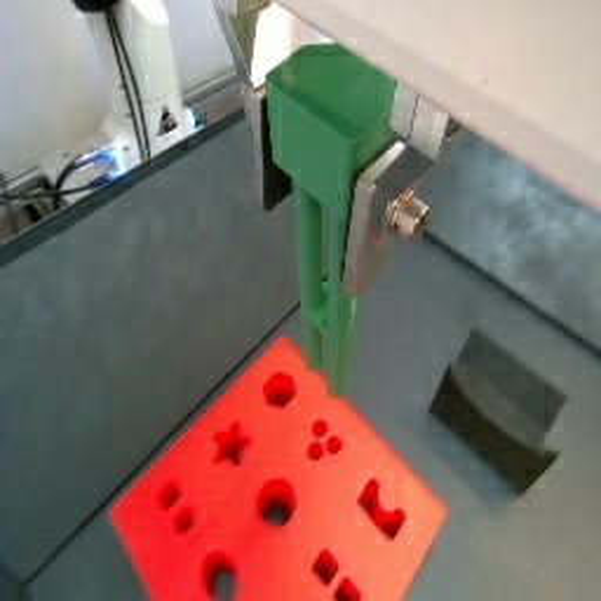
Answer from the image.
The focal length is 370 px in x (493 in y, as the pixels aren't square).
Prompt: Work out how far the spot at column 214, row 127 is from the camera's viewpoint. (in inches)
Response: roughly 20.1 in

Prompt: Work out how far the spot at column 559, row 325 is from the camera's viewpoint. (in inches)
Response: roughly 21.0 in

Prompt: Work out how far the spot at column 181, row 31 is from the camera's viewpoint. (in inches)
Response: roughly 35.3 in

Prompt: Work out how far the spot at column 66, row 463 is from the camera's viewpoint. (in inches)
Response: roughly 14.8 in

